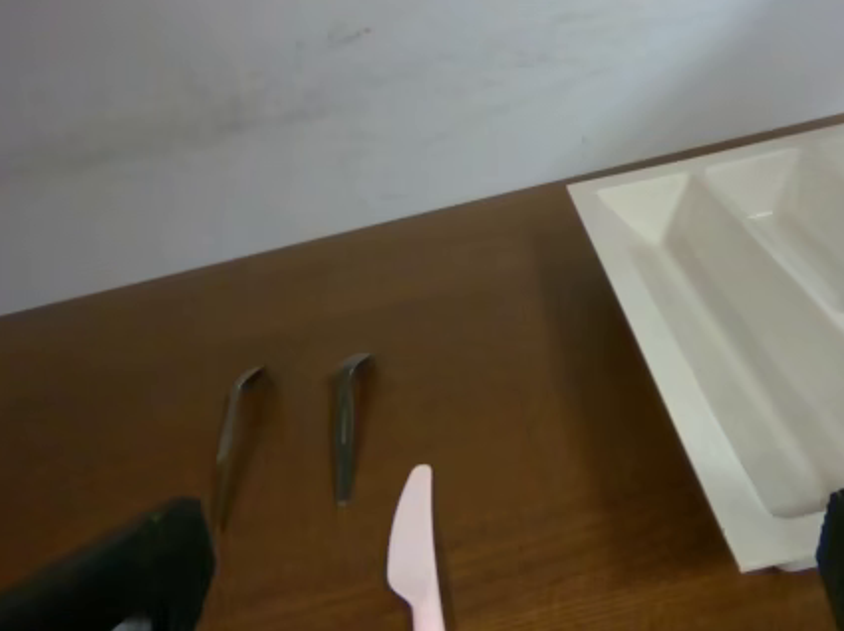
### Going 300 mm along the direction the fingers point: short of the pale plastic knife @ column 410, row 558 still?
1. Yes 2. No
2

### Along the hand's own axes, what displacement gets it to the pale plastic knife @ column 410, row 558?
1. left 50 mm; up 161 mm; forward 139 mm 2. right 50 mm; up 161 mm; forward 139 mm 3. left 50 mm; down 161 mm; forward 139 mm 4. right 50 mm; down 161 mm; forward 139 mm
3

